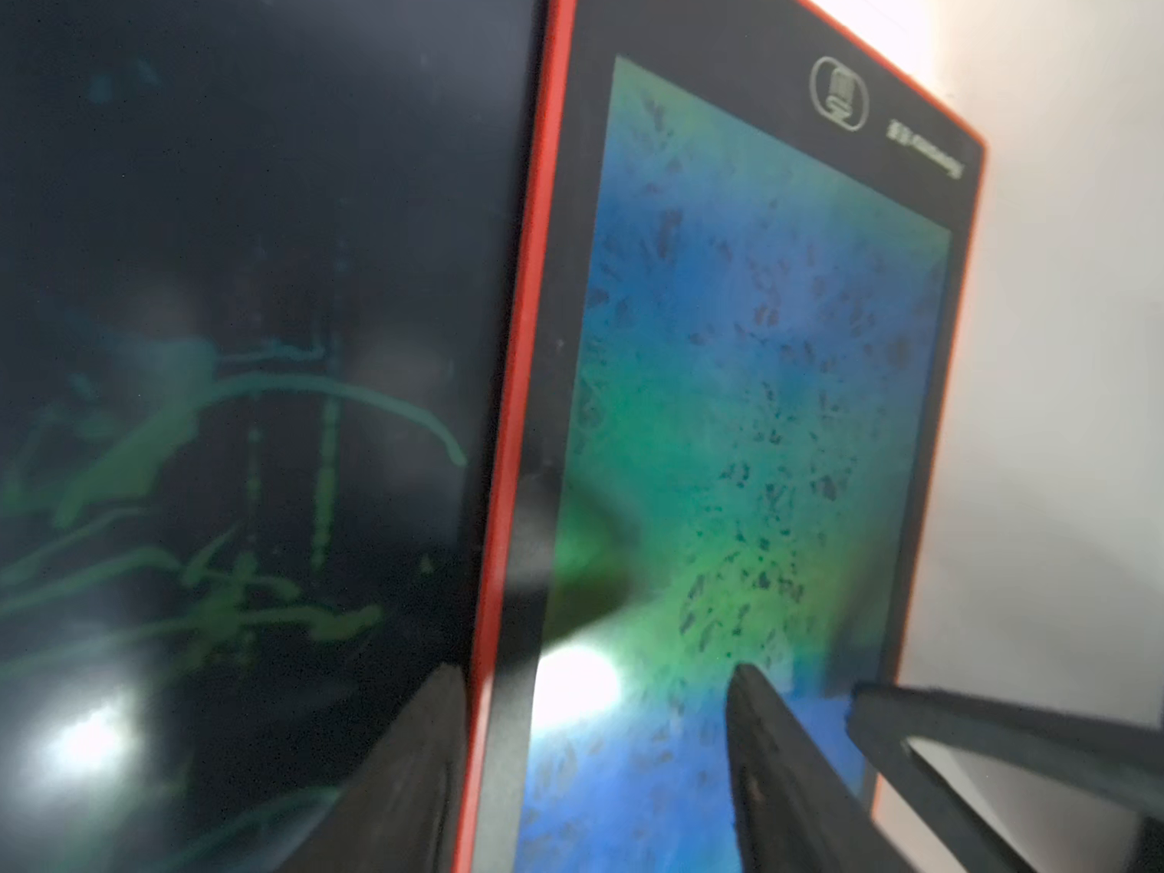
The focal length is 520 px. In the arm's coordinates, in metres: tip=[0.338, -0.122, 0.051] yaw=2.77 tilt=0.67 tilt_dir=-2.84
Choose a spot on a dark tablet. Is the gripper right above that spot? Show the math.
Dark tablet: pixel (162, 352)
Where the gripper would land: (570, 683)
Offset right in the image: about -0.061 m
Offset up in the image: about 0.059 m
Image right, in the arm's axes = (cos(yaw), sin(yaw)) = (cos(2.77), sin(2.77)) = (-0.932, 0.363)
Image up, in the arm's axes = (-sin(yaw), cos(yaw)) = (-0.363, -0.932)
Move = offset right * image right + offset up * image up = -0.061 * (-0.932, 0.363) + 0.059 * (-0.363, -0.932) = (0.035, -0.077) m
Target = tip + move = (0.338, -0.122) + (0.035, -0.077) = (0.373, -0.199) m
Distance to move = sqrt(0.035^2 + (-0.077)^2) = 0.085 m
Lined up (within 0.02 m)? 0.085 >= 0.02, so no
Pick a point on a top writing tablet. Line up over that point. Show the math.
Top writing tablet: pixel (761, 390)
Where the gripper would land: (570, 683)
Offset right in the image: about 0.043 m
Offset up in the image: about 0.052 m
Image right, in the arm's axes = (cos(yaw), sin(yaw)) = (cos(2.77), sin(2.77)) = (-0.932, 0.363)
Image up, in the arm's axes = (-sin(yaw), cos(yaw)) = (-0.363, -0.932)
Move = offset right * image right + offset up * image up = 0.043 * (-0.932, 0.363) + 0.052 * (-0.363, -0.932) = (-0.059, -0.033) m
Target = tip + move = (0.338, -0.122) + (-0.059, -0.033) = (0.279, -0.155) m
Distance to move = sqrt((-0.059)^2 + (-0.033)^2) = 0.068 m
Lined up before moving (within 0.02 m)? 0.068 >= 0.02, so no
